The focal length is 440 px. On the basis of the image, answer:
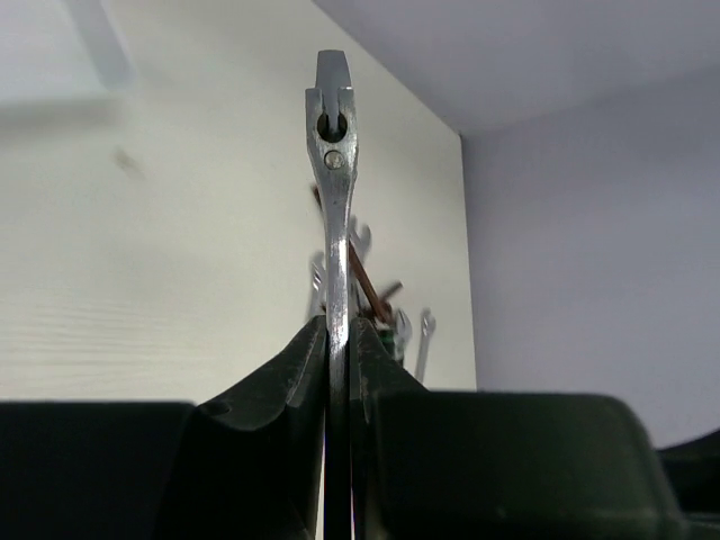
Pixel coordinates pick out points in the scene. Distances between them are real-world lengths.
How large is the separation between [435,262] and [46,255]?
51.9 cm

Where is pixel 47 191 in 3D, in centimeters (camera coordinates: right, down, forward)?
(-18.2, -5.1, 25.7)

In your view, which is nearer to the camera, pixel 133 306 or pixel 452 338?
pixel 133 306

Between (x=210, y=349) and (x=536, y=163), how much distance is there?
0.702 m

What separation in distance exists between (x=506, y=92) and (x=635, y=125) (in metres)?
0.230

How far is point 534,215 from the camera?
2.618 ft

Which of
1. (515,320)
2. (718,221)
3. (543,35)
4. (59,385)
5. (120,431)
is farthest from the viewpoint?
(515,320)

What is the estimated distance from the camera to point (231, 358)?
0.348 metres

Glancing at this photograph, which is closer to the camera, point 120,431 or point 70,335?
point 120,431

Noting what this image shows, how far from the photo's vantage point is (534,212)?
0.799 meters

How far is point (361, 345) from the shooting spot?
0.114 m

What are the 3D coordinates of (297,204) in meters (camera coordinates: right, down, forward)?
(-0.057, -0.072, 0.435)

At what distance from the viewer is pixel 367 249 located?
1.722ft

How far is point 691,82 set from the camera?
681 mm

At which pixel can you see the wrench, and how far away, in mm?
[335, 225], 127 mm

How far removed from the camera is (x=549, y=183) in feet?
2.590

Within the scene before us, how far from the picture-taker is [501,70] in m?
0.637

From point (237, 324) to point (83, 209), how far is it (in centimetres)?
13.9
